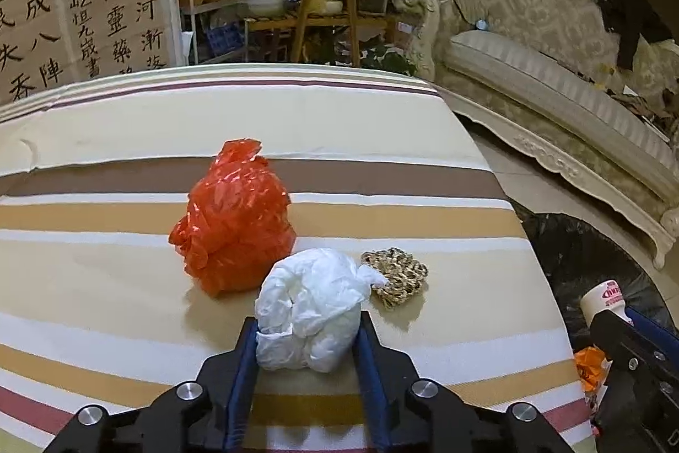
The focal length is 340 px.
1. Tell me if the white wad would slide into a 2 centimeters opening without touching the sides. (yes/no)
No.
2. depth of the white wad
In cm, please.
10.3 centimeters.
